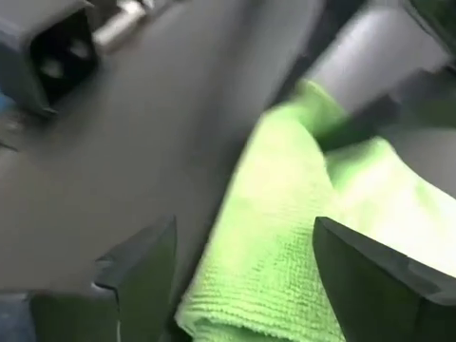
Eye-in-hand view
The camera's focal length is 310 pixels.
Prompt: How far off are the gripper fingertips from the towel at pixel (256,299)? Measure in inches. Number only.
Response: 1.0

